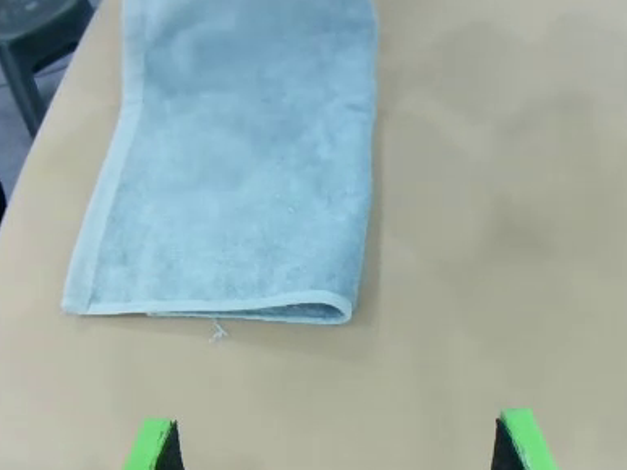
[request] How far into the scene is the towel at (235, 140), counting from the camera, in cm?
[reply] 43.8 centimeters
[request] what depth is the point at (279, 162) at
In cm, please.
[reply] 42.6 centimeters
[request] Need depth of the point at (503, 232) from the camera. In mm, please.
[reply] 393 millimeters
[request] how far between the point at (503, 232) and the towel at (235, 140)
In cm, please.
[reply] 20.7 centimeters
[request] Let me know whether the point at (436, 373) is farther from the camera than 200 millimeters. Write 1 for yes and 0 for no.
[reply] 1
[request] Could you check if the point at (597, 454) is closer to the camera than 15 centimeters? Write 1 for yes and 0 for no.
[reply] 0
